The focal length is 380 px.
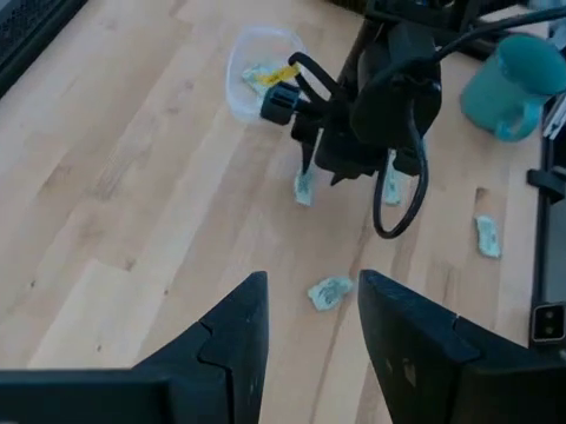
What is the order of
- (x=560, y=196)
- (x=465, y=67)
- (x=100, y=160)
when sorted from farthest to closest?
(x=465, y=67) → (x=560, y=196) → (x=100, y=160)

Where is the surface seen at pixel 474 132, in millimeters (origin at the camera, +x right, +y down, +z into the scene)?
(288, -120, 579)

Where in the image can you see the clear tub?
(267, 71)

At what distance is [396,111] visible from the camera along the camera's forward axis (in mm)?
274

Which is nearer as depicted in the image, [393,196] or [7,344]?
[7,344]

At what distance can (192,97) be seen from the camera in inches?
20.38

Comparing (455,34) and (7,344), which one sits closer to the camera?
(455,34)

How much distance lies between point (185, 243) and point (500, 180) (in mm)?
445

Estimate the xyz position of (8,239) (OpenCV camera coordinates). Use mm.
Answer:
(-296, 30, 402)

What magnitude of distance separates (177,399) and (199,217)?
0.423 meters

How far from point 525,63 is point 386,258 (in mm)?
353

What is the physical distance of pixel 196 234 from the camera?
44.1 cm

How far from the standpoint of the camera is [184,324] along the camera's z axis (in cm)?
39.9

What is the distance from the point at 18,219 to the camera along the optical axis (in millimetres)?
412

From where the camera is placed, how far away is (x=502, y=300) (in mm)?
472

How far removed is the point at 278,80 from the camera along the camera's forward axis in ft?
1.327

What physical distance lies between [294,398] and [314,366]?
0.038 m

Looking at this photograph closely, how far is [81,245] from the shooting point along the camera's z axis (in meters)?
0.414
